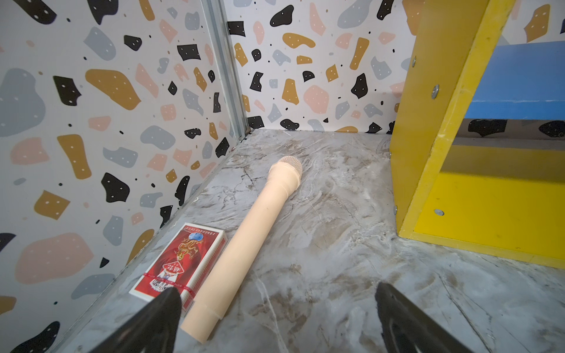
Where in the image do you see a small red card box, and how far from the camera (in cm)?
(180,259), 21.7 cm

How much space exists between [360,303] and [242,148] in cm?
34.4

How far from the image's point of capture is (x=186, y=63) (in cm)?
36.8

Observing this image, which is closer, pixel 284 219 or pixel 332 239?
pixel 332 239

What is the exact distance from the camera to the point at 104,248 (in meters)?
0.269

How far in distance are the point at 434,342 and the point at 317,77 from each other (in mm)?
452

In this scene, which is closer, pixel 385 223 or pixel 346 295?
pixel 346 295

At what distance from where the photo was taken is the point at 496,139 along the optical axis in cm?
37.5

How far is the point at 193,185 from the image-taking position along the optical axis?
415 millimetres

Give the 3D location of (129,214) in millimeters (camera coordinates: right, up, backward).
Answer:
(-223, -40, -297)

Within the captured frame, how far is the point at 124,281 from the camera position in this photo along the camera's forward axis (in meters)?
0.227

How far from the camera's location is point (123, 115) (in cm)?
28.0

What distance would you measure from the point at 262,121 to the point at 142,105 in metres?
0.282

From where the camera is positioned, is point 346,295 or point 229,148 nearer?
point 346,295

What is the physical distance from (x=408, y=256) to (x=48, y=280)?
1.293 feet

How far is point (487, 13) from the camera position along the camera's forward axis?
11.2 cm

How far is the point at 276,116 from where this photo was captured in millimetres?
507

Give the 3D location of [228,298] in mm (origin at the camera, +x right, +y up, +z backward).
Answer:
(-47, -97, -185)

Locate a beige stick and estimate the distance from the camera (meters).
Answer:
(253, 239), 0.218 meters
